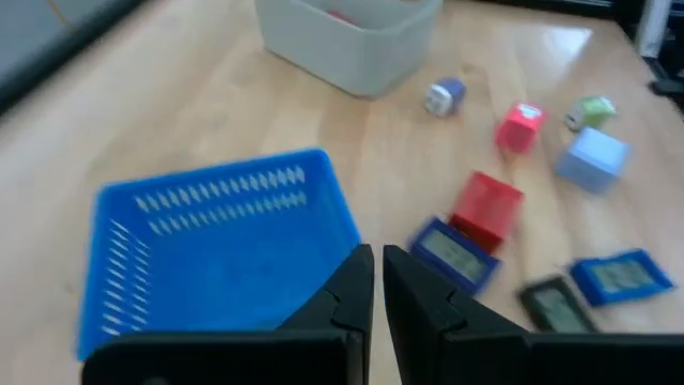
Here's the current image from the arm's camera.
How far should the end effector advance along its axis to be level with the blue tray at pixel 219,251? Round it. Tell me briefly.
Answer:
The axial distance from the jaws to the blue tray at pixel 219,251 is 5 in.
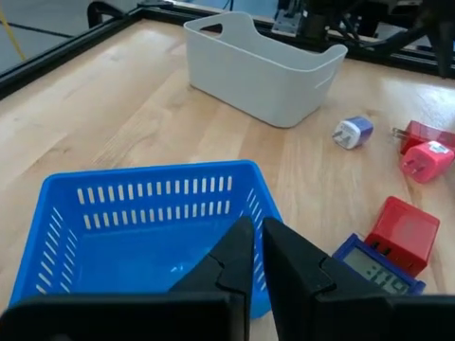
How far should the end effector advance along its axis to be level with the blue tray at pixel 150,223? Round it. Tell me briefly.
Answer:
The axial distance from the jaws to the blue tray at pixel 150,223 is 5 in.
